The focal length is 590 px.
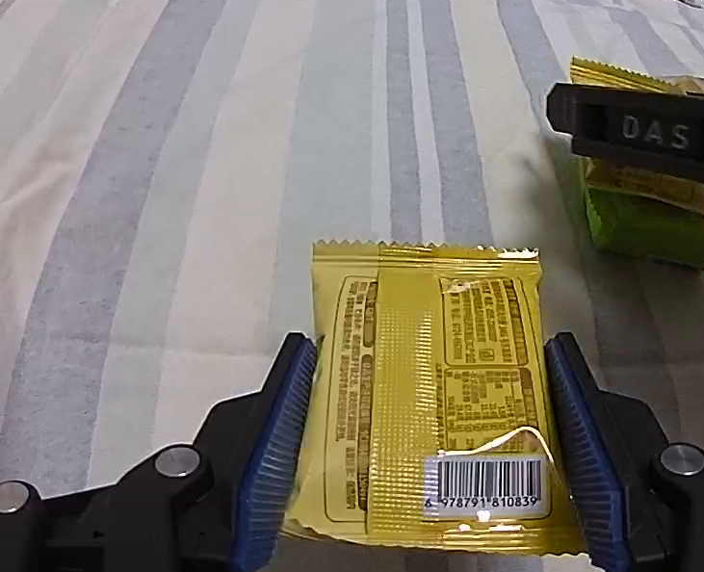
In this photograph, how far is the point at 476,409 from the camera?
107mm

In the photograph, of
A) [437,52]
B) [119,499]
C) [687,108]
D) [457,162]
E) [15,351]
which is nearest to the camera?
[119,499]

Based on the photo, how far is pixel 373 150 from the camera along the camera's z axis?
23.3 centimetres

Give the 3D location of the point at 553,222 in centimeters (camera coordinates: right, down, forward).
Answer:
(7.7, -2.3, 21.8)

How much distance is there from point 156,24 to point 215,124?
8.9 centimetres

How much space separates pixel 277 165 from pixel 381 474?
14.8cm

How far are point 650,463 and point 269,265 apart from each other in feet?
0.471

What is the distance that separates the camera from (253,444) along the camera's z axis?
8.9 cm

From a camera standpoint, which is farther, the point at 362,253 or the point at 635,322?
the point at 635,322

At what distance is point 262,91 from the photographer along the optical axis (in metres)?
0.247

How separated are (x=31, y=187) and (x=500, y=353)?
181mm

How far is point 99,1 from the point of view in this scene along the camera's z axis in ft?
0.912

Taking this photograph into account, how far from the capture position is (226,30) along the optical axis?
27.2 cm

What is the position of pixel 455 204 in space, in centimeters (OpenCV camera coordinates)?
(3.9, -3.0, 21.9)

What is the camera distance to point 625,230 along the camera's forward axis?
7.65 inches

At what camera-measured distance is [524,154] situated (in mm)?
240

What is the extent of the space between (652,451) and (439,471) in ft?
0.120

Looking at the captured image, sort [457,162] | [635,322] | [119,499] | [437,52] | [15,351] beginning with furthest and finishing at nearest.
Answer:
[437,52], [457,162], [635,322], [15,351], [119,499]

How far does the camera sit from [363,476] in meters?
0.101

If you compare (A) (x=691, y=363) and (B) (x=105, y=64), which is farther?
(B) (x=105, y=64)

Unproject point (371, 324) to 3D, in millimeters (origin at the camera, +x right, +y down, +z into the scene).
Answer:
(4, 8, 123)

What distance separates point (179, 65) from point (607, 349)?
21.6 cm

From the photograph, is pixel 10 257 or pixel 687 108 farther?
pixel 10 257
